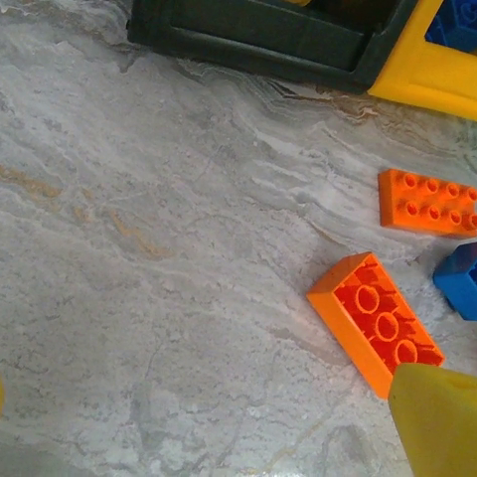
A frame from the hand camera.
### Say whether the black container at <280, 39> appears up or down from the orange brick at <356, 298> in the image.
up

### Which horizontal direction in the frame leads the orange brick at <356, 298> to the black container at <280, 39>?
left

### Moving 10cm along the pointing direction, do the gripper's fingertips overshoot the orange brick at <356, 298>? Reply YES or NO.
YES

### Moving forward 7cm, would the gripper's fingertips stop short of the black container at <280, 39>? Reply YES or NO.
YES

